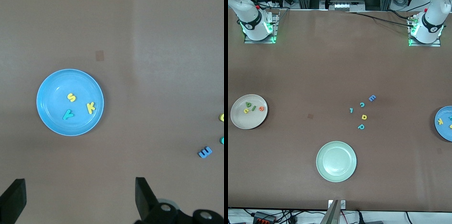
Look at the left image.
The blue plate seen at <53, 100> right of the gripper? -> No
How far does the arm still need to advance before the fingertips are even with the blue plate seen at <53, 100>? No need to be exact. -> Roughly 40 centimeters ahead of the tips.
